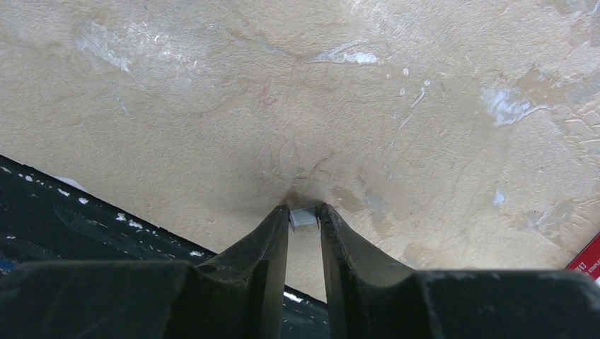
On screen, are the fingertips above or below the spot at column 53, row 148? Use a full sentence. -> The fingertips appear below the spot at column 53, row 148 in the shot.
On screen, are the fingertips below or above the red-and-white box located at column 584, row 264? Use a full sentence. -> The fingertips appear above the red-and-white box located at column 584, row 264 in the image.
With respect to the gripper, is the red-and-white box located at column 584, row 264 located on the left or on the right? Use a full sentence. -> To reach the red-and-white box, the hand has to go right.
